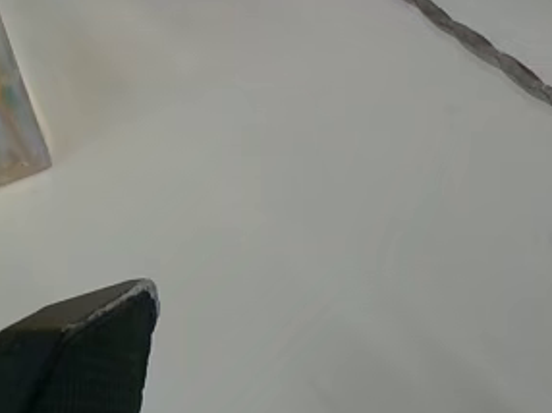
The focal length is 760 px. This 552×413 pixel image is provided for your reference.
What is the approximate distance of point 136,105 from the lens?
228mm

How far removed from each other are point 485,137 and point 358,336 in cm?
7.5

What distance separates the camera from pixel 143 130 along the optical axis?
219 mm

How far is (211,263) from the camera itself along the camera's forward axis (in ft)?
0.585

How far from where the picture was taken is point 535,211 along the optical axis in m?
0.181

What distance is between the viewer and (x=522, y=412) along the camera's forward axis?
141 mm

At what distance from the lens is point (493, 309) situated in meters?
0.160

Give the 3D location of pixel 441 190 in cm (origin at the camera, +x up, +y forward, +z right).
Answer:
(0.4, 19.0, 4.1)

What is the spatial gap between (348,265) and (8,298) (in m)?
0.077

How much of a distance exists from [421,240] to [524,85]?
0.071 m

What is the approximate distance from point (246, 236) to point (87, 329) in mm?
104

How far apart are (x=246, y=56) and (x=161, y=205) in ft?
0.227

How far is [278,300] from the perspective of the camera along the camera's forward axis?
0.168 m

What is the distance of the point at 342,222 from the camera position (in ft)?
0.605

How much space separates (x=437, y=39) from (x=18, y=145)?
0.424ft

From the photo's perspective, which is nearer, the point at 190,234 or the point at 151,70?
the point at 190,234

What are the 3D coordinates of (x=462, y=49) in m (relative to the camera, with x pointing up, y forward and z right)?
(0.050, 0.236, 0.058)

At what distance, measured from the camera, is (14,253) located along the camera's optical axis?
0.186 metres

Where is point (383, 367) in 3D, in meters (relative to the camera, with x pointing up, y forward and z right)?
(-0.032, 0.153, 0.022)
